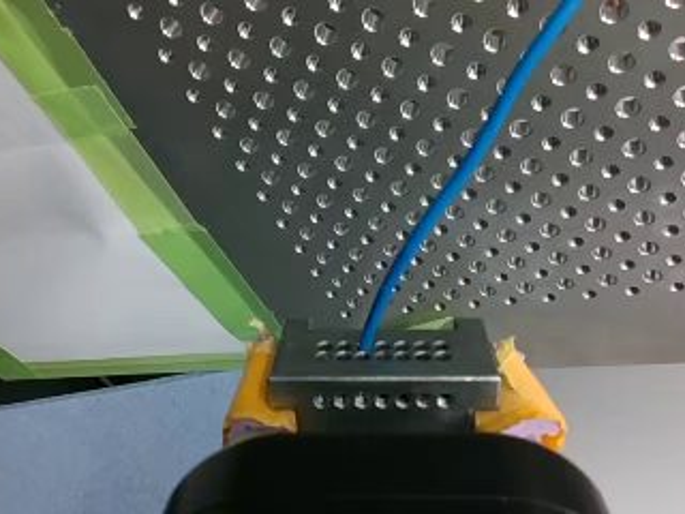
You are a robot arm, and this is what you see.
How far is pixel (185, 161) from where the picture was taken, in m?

0.321 meters

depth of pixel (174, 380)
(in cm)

52.8 centimeters

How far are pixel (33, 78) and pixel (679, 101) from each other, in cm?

27.3 centimeters

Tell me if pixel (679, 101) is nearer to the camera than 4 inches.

no

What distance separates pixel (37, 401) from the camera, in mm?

569 millimeters

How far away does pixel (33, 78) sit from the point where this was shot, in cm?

30.1 centimeters

